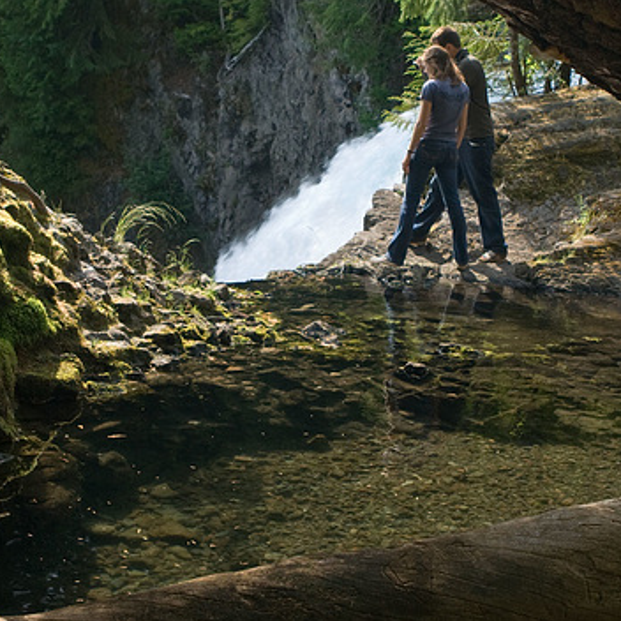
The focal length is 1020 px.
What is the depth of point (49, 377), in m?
5.62
